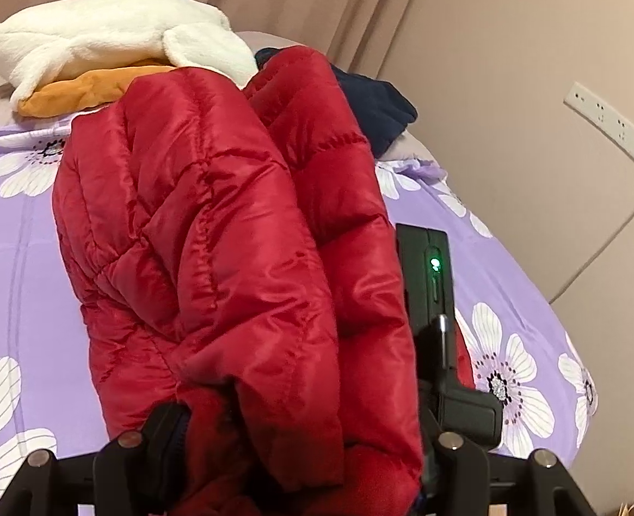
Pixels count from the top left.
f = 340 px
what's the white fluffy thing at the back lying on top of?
it's lying on top of something orange-brown and soft-looking.
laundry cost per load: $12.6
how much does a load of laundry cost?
a load of laundry costs $12.6.
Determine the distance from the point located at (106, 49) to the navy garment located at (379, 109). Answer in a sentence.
That's roughly 0.484 metres.
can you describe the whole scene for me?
a puffy red quilted item is bunched up in front of the camera, with black gripper parts along the bottom and a black device with a green light beside it. behind it is a bed with a purple sheet covered in white flowers, plus some white, orange-brown and navy soft things near the far end. there's a plain beige wall with a socket strip on the right and a curtain at the back.
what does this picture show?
a red quilted puffy item held up by a black gripper over a bed with a purple floral sheet.
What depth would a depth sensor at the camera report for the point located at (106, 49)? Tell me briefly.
Maybe 0.364 metres.
